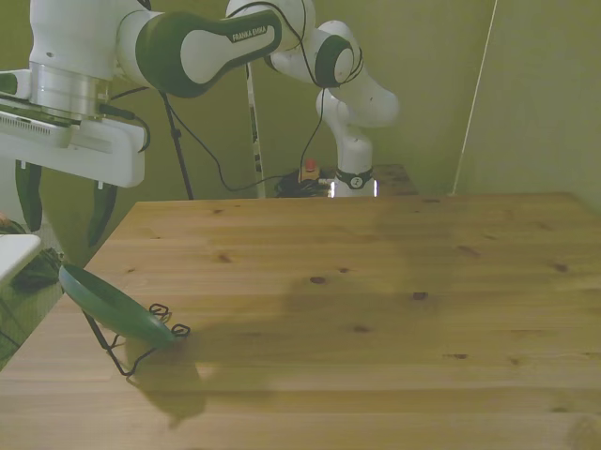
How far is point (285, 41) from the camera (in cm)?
67.0
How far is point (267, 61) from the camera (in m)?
0.817
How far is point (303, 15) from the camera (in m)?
0.670
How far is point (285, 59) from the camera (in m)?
0.776
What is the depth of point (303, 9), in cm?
66.7
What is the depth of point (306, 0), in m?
0.677
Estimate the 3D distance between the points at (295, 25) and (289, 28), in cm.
1.6
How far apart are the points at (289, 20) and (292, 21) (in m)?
0.008
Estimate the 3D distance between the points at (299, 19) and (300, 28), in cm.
1.9
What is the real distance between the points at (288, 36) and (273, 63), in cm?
15.2
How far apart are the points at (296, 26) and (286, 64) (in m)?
0.121
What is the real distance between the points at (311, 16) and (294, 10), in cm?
5.9
